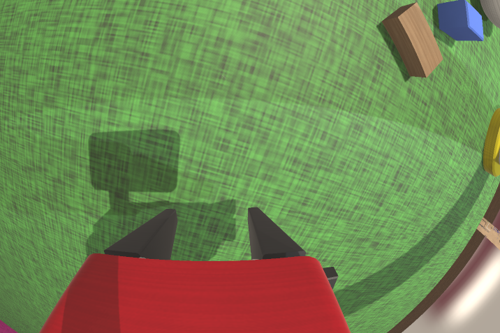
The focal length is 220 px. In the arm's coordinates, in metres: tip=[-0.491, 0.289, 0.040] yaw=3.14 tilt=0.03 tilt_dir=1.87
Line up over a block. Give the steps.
Block: pixel (413, 40)
Going straight down, the gripper lands at: (213, 192)
Error right in the image ≈ 0.135 m
Error up in the image ≈ 0.110 m
Image right, in the arm's axes = (cos(yaw), sin(yaw)) = (cos(3.14), sin(3.14)) = (-1.000, 0.002)
Image up, in the arm's axes = (-sin(yaw), cos(yaw)) = (-0.002, -1.000)
Move = error right × image right + error up × image up = 0.135 × (-1.000, 0.002) + 0.110 × (-0.002, -1.000) = (-0.135, -0.110) m
New position = tip + move = (-0.491, 0.289) + (-0.135, -0.110) = (-0.626, 0.179) m
Length of the move = √((-0.135)² + (-0.110)²) = 0.174 m
Already lined up (within 0.02 m)? 0.174 ≥ 0.02, so no
